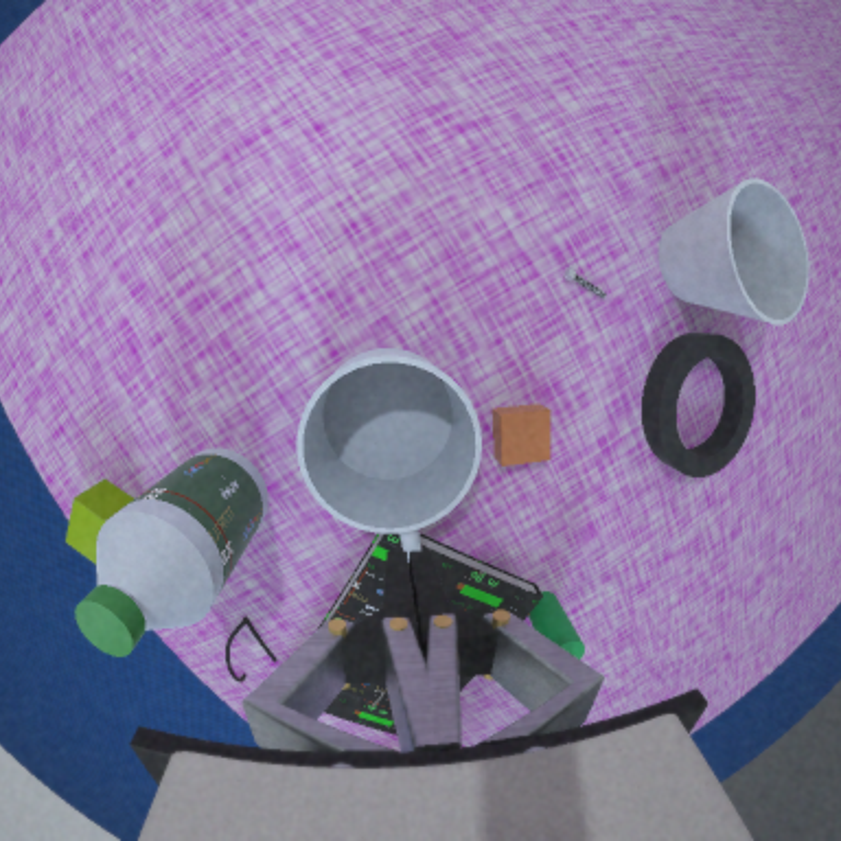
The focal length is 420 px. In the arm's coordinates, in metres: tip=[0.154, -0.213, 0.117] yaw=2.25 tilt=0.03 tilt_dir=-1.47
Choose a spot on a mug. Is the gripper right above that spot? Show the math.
Mug: pixel (388, 443)
Spot straight below the gripper: (396, 451)
Gap right in the image ≈ -0.005 m
Gap up in the image ≈ 0.005 m
Image right, in the arm's axes = (cos(yaw), sin(yaw)) = (cos(2.25), sin(2.25)) = (-0.628, 0.778)
Image up, in the arm's axes = (-sin(yaw), cos(yaw)) = (-0.778, -0.628)
Move = gap right × image right + gap up × image up = -0.005 × (-0.628, 0.778) + 0.005 × (-0.778, -0.628) = (-0.001, -0.007) m
Target = tip + move = (0.154, -0.213) + (-0.001, -0.007) = (0.153, -0.220) m
Distance to move = √((-0.001)² + (-0.007)²) = 0.007 m
Lined up (within 0.02 m)? 0.007 < 0.02, so yes
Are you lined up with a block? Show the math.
Block: pixel (522, 434)
Spot straight below the gripper: (396, 451)
Gap right in the image ≈ 0.079 m
Gap up in the image ≈ 0.013 m
Image right, in the arm's axes = (cos(yaw), sin(yaw)) = (cos(2.25), sin(2.25)) = (-0.628, 0.778)
Image up, in the arm's axes = (-sin(yaw), cos(yaw)) = (-0.778, -0.628)
Move = gap right × image right + gap up × image up = 0.079 × (-0.628, 0.778) + 0.013 × (-0.778, -0.628) = (-0.060, 0.053) m
Target = tip + move = (0.154, -0.213) + (-0.060, 0.053) = (0.094, -0.160) m
Distance to move = √((-0.060)² + 0.053²) = 0.080 m
Lined up (within 0.02 m)? 0.080 ≥ 0.02, so no
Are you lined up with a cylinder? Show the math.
Cylinder: pixel (557, 625)
Spot straight below the gripper: (396, 451)
Gap right in the image ≈ 0.115 m
Gap up in the image ≈ -0.125 m
Image right, in the arm's axes = (cos(yaw), sin(yaw)) = (cos(2.25), sin(2.25)) = (-0.628, 0.778)
Image up, in the arm's axes = (-sin(yaw), cos(yaw)) = (-0.778, -0.628)
Move = gap right × image right + gap up × image up = 0.115 × (-0.628, 0.778) + (-0.125) × (-0.778, -0.628) = (0.025, 0.168) m
Target = tip + move = (0.154, -0.213) + (0.025, 0.168) = (0.179, -0.045) m
Distance to move = √(0.025² + 0.168²) = 0.170 m
Lined up (within 0.02 m)? 0.170 ≥ 0.02, so no
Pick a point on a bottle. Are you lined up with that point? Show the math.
Bottle: pixel (171, 550)
Spot straight below the gripper: (396, 451)
Gap right in the image ≈ -0.103 m
Gap up in the image ≈ -0.012 m
Image right, in the arm's axes = (cos(yaw), sin(yaw)) = (cos(2.25), sin(2.25)) = (-0.628, 0.778)
Image up, in the arm's axes = (-sin(yaw), cos(yaw)) = (-0.778, -0.628)
Move = gap right × image right + gap up × image up = -0.103 × (-0.628, 0.778) + (-0.012) × (-0.778, -0.628) = (0.074, -0.073) m
Target = tip + move = (0.154, -0.213) + (0.074, -0.073) = (0.228, -0.286) m
Distance to move = √(0.074² + (-0.073)²) = 0.104 m
Lined up (within 0.02 m)? 0.104 ≥ 0.02, so no
